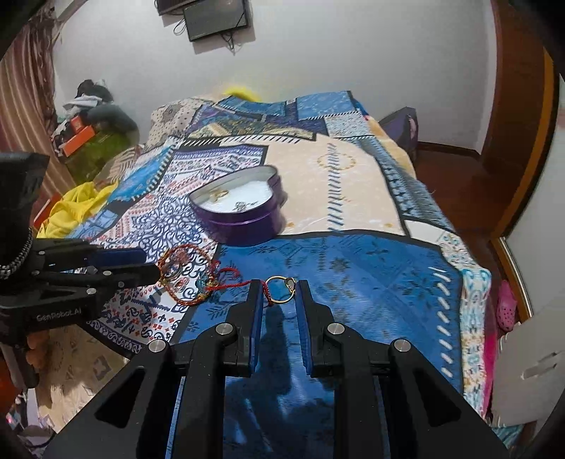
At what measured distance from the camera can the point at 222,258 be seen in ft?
0.61

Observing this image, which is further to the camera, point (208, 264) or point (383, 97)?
point (383, 97)

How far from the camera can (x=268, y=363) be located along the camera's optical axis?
0.368 ft

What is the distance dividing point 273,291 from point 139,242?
0.512 ft

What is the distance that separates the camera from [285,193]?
0.24 metres

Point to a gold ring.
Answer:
[281,290]

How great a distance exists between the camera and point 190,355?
0.07m

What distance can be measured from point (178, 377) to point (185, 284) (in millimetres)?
117

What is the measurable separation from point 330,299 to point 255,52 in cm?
148.3

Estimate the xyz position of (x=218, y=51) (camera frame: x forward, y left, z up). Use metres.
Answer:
(1.003, 0.364, 1.174)

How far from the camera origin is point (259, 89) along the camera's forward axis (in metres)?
1.22

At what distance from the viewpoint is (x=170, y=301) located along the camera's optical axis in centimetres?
15.7

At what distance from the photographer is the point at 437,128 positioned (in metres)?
1.21

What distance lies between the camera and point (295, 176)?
0.27 metres

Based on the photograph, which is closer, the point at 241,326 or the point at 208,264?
the point at 241,326

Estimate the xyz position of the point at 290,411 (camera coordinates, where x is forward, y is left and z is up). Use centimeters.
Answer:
(8.8, -0.8, -9.6)

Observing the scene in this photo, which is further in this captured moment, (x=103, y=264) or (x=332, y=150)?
(x=332, y=150)

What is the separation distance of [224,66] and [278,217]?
1444 millimetres

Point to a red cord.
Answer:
(244,284)
